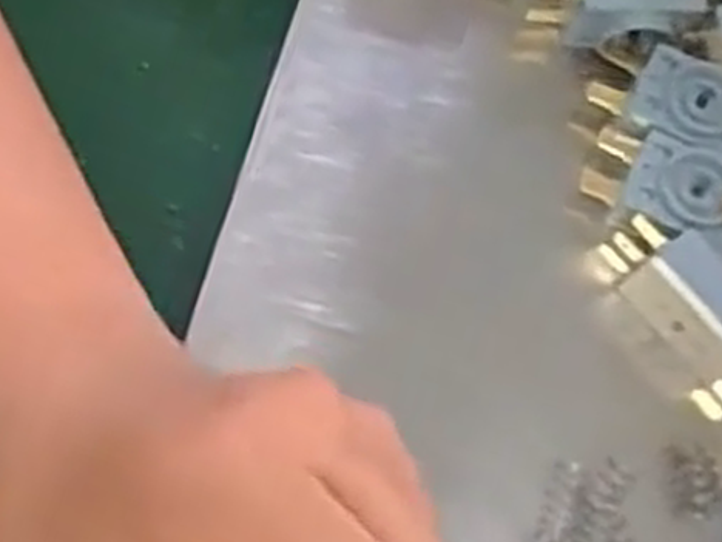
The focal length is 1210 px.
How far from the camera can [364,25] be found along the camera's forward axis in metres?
0.368

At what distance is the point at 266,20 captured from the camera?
0.380m

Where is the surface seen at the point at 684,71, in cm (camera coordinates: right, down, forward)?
(9.5, -5.9, 35.6)

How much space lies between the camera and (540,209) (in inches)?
14.16

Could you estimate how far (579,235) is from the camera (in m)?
0.359

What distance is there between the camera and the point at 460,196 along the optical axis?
0.356 meters

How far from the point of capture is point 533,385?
13.75 inches

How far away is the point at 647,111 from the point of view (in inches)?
13.87

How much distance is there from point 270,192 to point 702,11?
0.138 meters

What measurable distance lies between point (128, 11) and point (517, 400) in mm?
174

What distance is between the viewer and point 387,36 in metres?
0.367

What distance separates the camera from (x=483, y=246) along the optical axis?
0.353m

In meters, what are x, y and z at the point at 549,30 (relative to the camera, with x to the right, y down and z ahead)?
(0.059, -0.076, 0.378)

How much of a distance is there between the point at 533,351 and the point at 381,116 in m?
0.081

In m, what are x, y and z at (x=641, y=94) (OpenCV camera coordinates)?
(0.082, -0.052, 0.355)

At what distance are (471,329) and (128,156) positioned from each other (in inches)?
4.61
